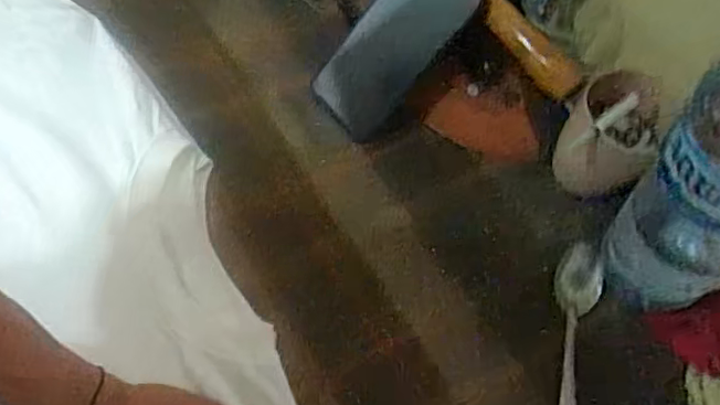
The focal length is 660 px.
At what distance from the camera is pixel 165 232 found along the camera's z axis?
0.521 metres

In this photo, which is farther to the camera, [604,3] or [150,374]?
[604,3]

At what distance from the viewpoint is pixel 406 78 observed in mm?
618

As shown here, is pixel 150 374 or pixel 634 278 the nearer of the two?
pixel 150 374

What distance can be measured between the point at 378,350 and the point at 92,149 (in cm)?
29.9

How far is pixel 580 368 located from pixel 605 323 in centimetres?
4.3

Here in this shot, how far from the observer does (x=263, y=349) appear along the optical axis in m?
0.505

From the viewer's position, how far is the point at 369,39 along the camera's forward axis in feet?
1.989

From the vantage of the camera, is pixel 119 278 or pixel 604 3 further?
pixel 604 3

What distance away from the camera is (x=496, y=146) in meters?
0.610

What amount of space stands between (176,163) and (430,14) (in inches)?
10.31

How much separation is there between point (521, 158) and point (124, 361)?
37.9cm

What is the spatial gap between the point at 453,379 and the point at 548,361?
0.252 ft

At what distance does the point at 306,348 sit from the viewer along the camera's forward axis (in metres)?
0.540

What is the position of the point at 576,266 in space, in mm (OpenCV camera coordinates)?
(176, 52, 554)

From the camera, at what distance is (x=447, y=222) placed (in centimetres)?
59.2

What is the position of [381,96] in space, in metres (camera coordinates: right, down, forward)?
(0.020, -0.100, 0.621)

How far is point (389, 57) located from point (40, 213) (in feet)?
1.112

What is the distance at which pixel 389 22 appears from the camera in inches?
23.55

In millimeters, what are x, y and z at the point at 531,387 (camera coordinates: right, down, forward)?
(135, 147, 534)

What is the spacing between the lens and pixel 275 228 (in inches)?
23.11
